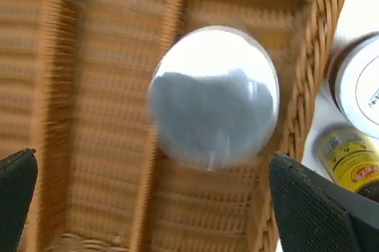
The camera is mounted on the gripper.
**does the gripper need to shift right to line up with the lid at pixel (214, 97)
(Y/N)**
Y

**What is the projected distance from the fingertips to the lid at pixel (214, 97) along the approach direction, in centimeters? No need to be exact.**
3 centimeters

